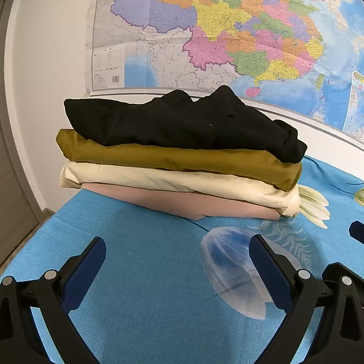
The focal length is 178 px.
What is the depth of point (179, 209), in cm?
25.9
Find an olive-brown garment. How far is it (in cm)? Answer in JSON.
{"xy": [176, 160], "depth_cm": 23.5}
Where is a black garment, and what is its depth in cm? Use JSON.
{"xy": [182, 125], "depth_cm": 22.7}
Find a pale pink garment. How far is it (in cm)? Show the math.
Pixel: (190, 202)
Edges: (179, 216), (182, 192)
Size in the image = √((182 - 179)² + (216 - 192)²) = 24 px
True size ≈ 3.6 cm
Depth = focal length × true size / size in the image = 178 × 3.6 / 24 = 26.7 cm
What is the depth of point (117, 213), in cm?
26.1
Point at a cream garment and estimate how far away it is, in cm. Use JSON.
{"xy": [176, 181], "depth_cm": 24.3}
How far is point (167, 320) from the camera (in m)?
0.143
